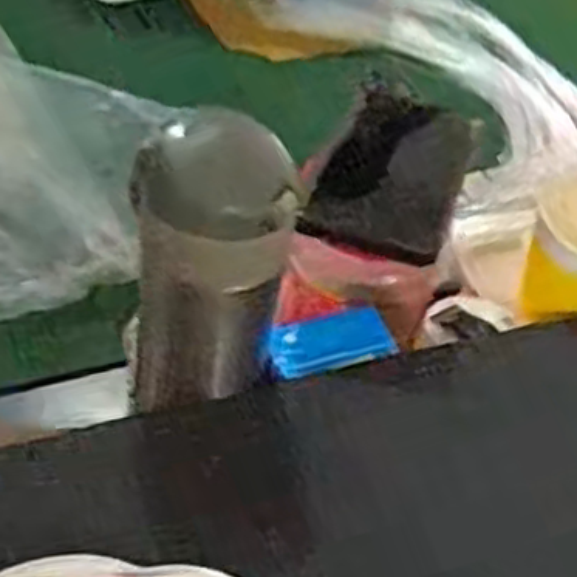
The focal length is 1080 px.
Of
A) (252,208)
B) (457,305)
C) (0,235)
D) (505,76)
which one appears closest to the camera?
(252,208)

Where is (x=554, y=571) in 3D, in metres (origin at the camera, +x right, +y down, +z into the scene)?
(0.118, 0.125, 0.473)

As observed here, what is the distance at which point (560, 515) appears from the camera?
49.5 centimetres

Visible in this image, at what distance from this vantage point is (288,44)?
0.968 meters

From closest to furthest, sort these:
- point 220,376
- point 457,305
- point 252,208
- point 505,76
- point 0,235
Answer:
point 252,208, point 220,376, point 457,305, point 0,235, point 505,76

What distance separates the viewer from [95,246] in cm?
68.4

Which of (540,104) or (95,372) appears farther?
(540,104)

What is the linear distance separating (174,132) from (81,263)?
0.800 feet

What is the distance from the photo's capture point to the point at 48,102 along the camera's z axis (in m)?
0.691

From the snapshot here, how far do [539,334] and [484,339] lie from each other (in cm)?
2.8

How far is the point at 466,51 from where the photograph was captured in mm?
962

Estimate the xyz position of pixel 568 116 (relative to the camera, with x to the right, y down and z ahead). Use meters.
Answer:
(0.239, -0.146, 0.951)

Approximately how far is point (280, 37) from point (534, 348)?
1.632 feet

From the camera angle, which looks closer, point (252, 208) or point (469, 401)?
point (252, 208)

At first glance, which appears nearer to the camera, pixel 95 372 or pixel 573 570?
pixel 573 570

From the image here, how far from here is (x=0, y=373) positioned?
24.33 inches

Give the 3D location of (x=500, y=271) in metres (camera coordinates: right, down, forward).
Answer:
(0.127, -0.010, 0.653)

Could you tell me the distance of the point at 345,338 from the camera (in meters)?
0.535

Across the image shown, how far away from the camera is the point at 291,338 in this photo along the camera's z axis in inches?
20.82

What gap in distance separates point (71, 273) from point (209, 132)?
0.829ft

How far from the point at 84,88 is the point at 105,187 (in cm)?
6.5

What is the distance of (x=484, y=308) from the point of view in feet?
1.978

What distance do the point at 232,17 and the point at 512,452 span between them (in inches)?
21.92
